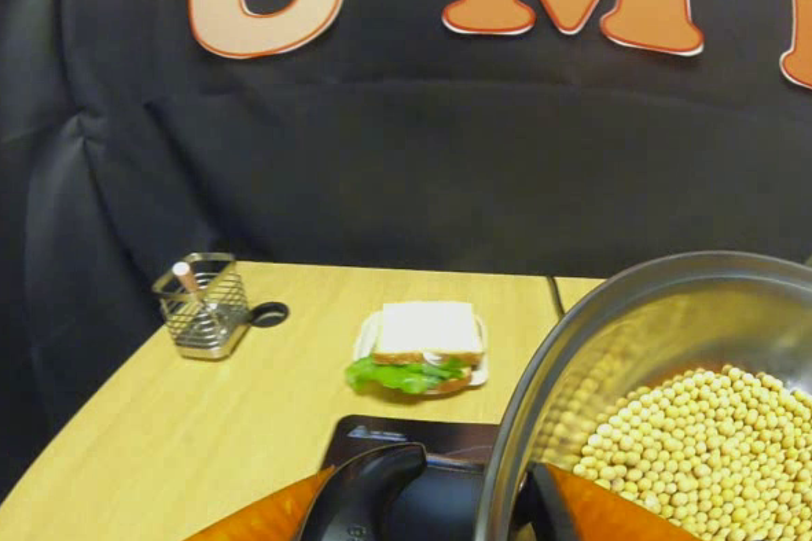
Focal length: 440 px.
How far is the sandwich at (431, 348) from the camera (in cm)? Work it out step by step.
Physical span ≈ 11.0 cm
Edges: (371, 348), (484, 348)
Apparent span = 484 - 371 = 113 px
Distance = focal length * physical span / apparent span = 440 * 11.0 / 113 = 42.8 cm
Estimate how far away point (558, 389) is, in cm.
15.2
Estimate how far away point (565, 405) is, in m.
0.17
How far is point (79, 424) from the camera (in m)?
0.32
